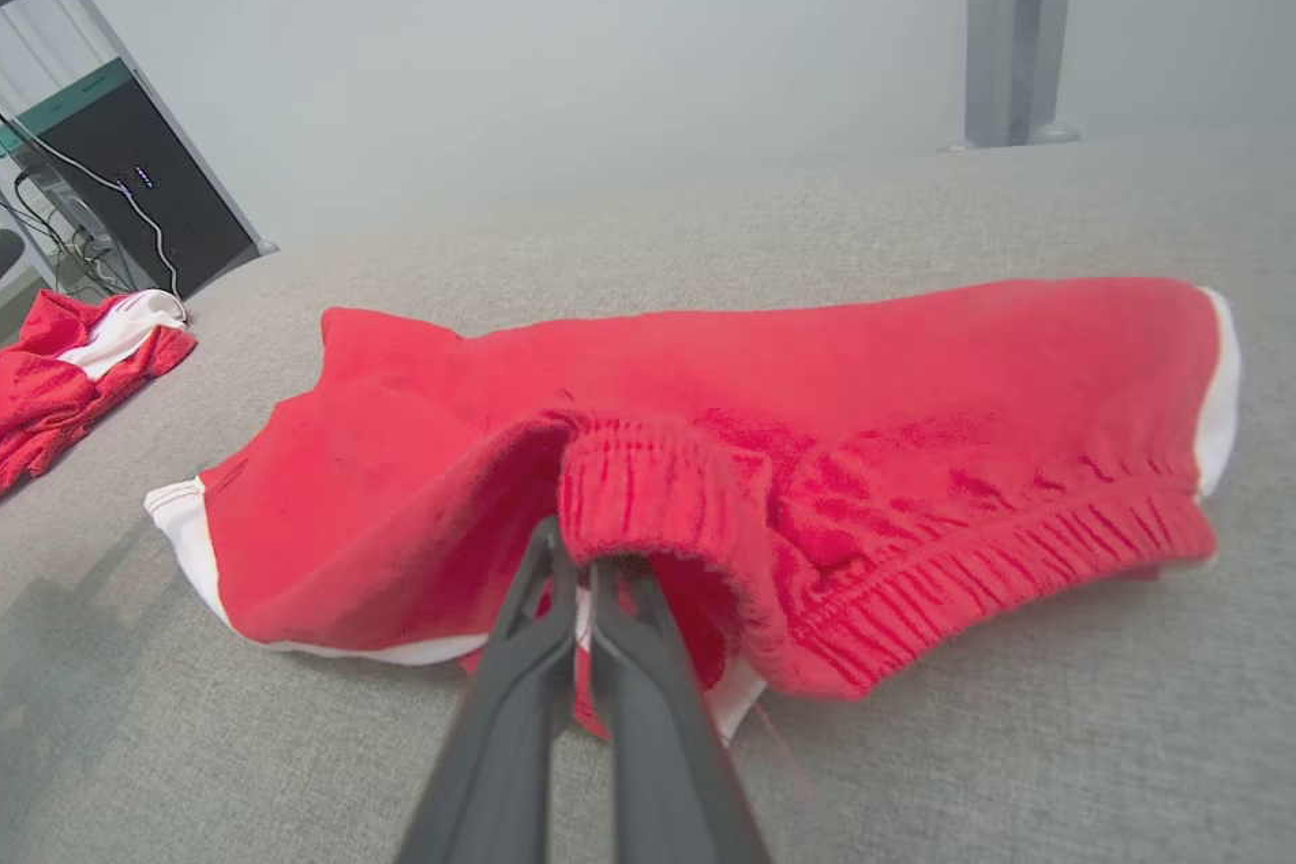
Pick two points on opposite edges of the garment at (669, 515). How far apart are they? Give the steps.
Actual span ≈ 34.4 cm
Edge pixels: (169, 536), (1204, 494)
Apparent span = √((1204 − 169)² + (536 − 494)²) = 1036 px
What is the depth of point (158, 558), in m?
0.305
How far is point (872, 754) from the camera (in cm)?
15.2
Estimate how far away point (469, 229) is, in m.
0.466
